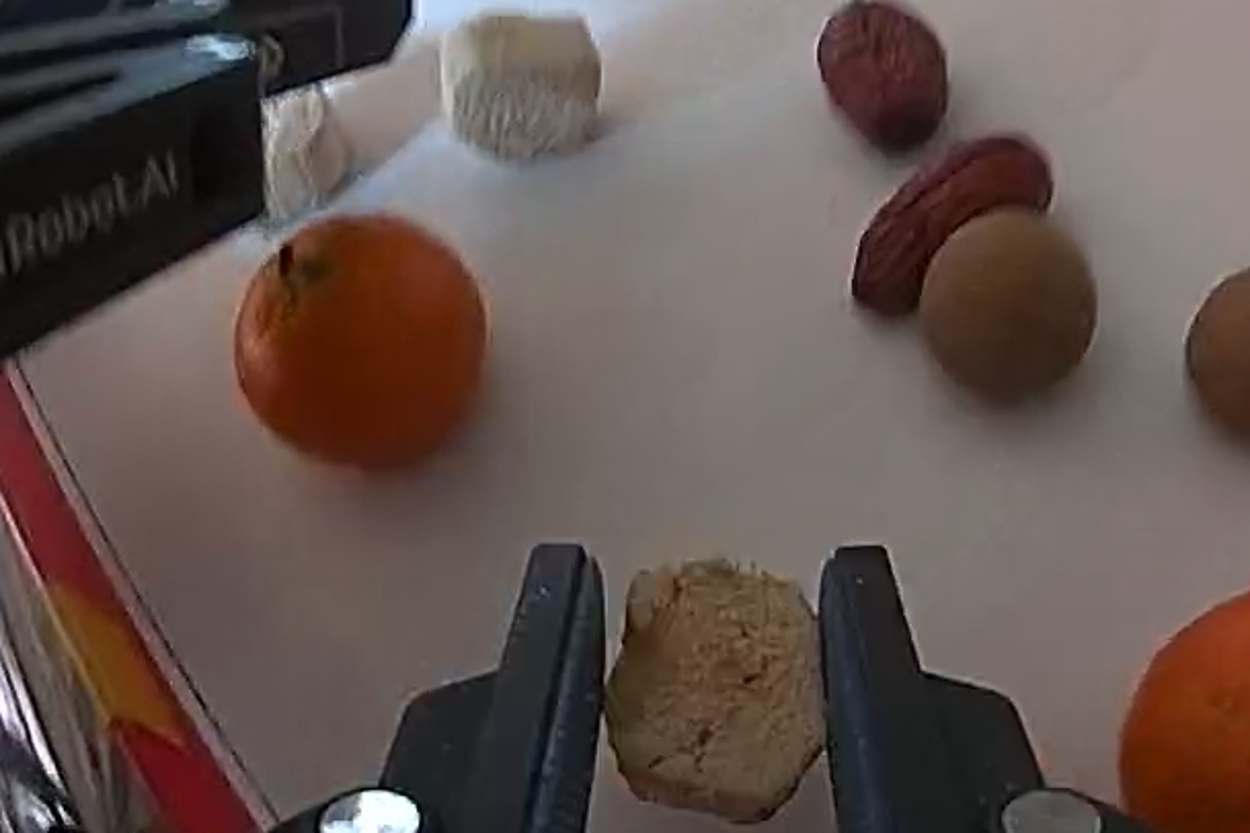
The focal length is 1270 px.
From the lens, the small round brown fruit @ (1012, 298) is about 6 in away.
